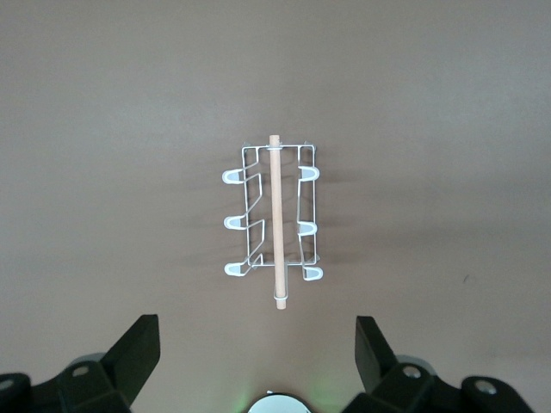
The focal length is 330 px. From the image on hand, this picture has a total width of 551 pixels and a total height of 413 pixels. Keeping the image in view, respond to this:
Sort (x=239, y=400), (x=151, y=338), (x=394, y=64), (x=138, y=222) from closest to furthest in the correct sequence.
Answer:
1. (x=151, y=338)
2. (x=394, y=64)
3. (x=138, y=222)
4. (x=239, y=400)

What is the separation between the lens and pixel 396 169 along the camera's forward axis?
620mm

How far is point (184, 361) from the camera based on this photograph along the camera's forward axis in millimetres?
707

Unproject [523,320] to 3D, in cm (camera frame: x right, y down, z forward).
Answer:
(49.5, 22.2, 66.6)

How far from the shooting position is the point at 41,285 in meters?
0.686

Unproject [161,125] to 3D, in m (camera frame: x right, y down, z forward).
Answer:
(-0.218, -0.159, 0.621)

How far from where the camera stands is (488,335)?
674 mm

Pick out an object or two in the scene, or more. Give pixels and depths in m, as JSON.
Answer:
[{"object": "cup holder", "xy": [274, 216], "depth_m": 0.463}]

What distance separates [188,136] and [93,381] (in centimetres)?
56.8

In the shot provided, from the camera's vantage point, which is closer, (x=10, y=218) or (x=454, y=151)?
(x=454, y=151)

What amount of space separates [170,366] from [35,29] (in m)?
0.700

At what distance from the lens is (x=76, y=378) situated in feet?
0.331

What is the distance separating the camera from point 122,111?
24.34 inches

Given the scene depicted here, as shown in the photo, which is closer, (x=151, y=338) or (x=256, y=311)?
(x=151, y=338)

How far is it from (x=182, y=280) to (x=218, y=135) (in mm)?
297

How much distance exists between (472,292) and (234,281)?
47.5 centimetres

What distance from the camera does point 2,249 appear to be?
67.4cm

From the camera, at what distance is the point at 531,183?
2.025ft
